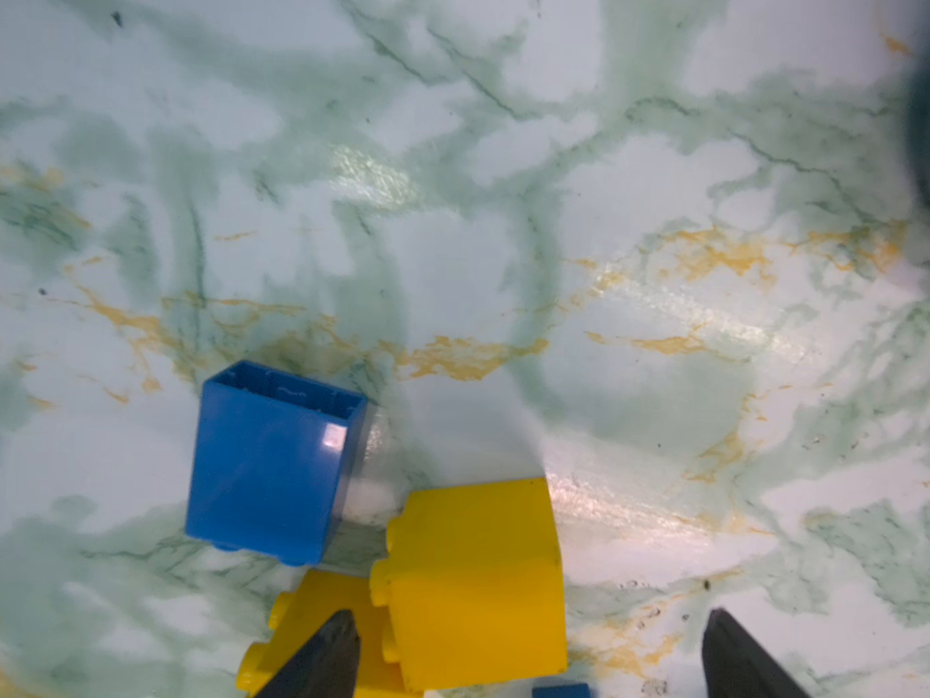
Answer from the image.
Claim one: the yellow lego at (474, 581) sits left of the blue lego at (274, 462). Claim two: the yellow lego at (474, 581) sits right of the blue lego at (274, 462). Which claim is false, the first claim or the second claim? The first claim
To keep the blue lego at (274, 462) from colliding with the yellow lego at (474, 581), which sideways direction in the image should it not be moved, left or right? Right
